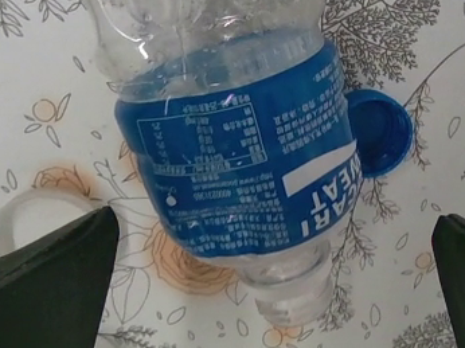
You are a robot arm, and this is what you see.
Input: Suppose a coordinate system puts the blue-labelled bottle seen at (231, 174) at a higher x than the blue cap seen at (379, 133). Toward which image side, left or right, does x increase?
Output: Left
Input: Would a robot that believes the white cap seen at (23, 227) is further right than the blue-labelled bottle seen at (231, 174) in this view be mistaken?
Output: Yes
Input: Imagine looking back at the camera from the far side of the scene. Would the blue cap seen at (379, 133) be on your left or right compared to the white cap seen at (23, 227)?
Output: Left
Input: Which statement about distance from the camera is false: the blue cap seen at (379, 133) is nearer or the blue-labelled bottle seen at (231, 174) is nearer?
Output: The blue cap is nearer
Input: First claim: the blue cap seen at (379, 133) is nearer the camera than the blue-labelled bottle seen at (231, 174). Second claim: the blue-labelled bottle seen at (231, 174) is nearer the camera than the blue cap seen at (379, 133). Which is false, the second claim or the first claim?
Output: The first claim
Input: If y grows downward from the top of the photo, does the blue cap seen at (379, 133) have a bigger y than the white cap seen at (23, 227)?
Output: No
